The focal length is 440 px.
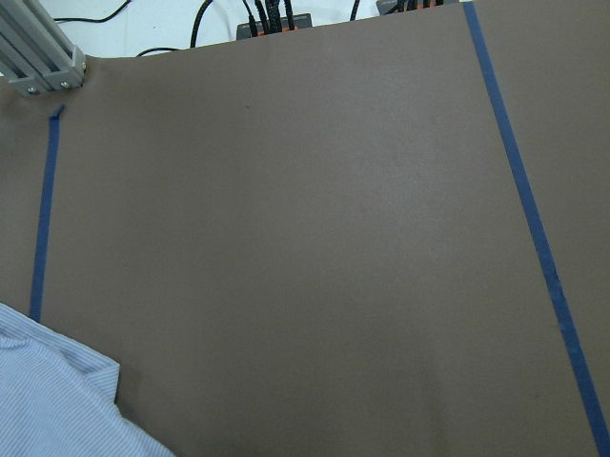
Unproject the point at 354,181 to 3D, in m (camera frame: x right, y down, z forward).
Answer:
(0.039, -0.038, 0.363)

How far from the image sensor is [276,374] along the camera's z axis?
0.315 m

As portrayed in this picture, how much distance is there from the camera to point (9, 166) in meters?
0.403

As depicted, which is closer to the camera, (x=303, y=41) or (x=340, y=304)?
(x=340, y=304)

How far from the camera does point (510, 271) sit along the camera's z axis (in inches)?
12.78

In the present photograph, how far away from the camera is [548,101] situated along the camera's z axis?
0.371 metres

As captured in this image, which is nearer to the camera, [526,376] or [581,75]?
[526,376]

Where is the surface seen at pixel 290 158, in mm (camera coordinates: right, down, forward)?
(-14, -59, 377)

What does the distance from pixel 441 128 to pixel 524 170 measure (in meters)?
0.074

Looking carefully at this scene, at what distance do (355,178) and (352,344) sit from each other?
0.438 ft

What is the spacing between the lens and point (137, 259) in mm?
358

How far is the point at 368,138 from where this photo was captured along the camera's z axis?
0.376 metres

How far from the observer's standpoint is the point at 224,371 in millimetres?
319

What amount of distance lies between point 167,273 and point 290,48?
238 mm

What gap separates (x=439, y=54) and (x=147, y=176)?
0.929ft

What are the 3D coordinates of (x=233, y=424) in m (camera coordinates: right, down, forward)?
(-0.050, 0.137, 0.306)

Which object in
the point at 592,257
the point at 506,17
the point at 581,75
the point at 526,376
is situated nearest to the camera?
the point at 526,376

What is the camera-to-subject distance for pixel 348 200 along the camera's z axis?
0.358 metres

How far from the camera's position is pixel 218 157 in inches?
15.13

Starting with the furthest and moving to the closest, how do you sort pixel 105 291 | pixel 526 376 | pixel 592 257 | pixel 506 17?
pixel 506 17 → pixel 105 291 → pixel 592 257 → pixel 526 376

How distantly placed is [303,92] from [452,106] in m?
0.131

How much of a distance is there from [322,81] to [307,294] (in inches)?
7.76
